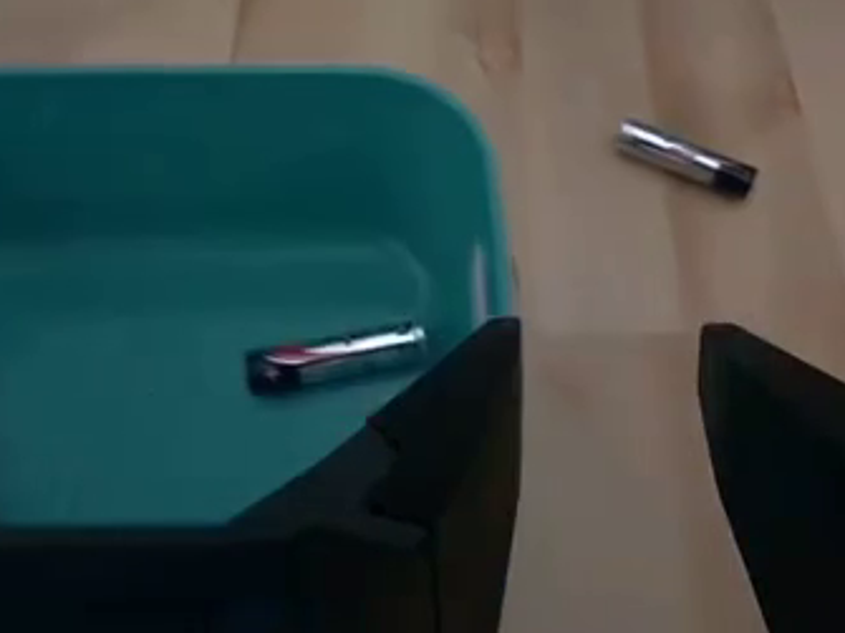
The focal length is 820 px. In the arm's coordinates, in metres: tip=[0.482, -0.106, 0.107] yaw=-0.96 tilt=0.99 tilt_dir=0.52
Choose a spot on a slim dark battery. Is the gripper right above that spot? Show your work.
Slim dark battery: pixel (379, 351)
Spot straight below the gripper: (523, 550)
Gap right in the picture: about -0.038 m
Gap up in the picture: about 0.044 m
Picture right, in the arm's axes = (cos(yaw), sin(yaw)) = (cos(-0.96), sin(-0.96)) = (0.574, -0.819)
Picture up, in the arm's axes = (-sin(yaw), cos(yaw)) = (0.819, 0.574)
Move = gap right * picture right + gap up * picture up = -0.038 * (0.574, -0.819) + 0.044 * (0.819, 0.574) = (0.014, 0.056) m
Goal = tip + move = (0.482, -0.106) + (0.014, 0.056) = (0.496, -0.050) m
Length of the move = sqrt(0.014^2 + 0.056^2) = 0.058 m
Lined up (within 0.02 m)? 0.058 >= 0.02, so no
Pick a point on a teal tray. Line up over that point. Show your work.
Teal tray: pixel (76, 230)
Spot straight below the gripper: (523, 550)
Gap right in the picture: about -0.118 m
Gap up in the picture: about 0.070 m
Picture right, in the arm's axes = (cos(yaw), sin(yaw)) = (cos(-0.96), sin(-0.96)) = (0.574, -0.819)
Picture up, in the arm's axes = (-sin(yaw), cos(yaw)) = (0.819, 0.574)
Move = gap right * picture right + gap up * picture up = -0.118 * (0.574, -0.819) + 0.070 * (0.819, 0.574) = (-0.010, 0.137) m
Goal = tip + move = (0.482, -0.106) + (-0.010, 0.137) = (0.472, 0.031) m
Length of the move = sqrt((-0.010)^2 + 0.137^2) = 0.137 m
Lined up already (within 0.02 m)? 0.137 >= 0.02, so no
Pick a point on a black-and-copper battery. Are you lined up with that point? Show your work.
Black-and-copper battery: pixel (654, 145)
Spot straight below the gripper: (523, 550)
Gap right in the picture: about 0.037 m
Gap up in the picture: about 0.114 m
Picture right, in the arm's axes = (cos(yaw), sin(yaw)) = (cos(-0.96), sin(-0.96)) = (0.574, -0.819)
Picture up, in the arm's axes = (-sin(yaw), cos(yaw)) = (0.819, 0.574)
Move = gap right * picture right + gap up * picture up = 0.037 * (0.574, -0.819) + 0.114 * (0.819, 0.574) = (0.115, 0.035) m
Goal = tip + move = (0.482, -0.106) + (0.115, 0.035) = (0.597, -0.071) m
Length of the move = sqrt(0.115^2 + 0.035^2) = 0.120 m
Lined up (within 0.02 m)? 0.120 >= 0.02, so no
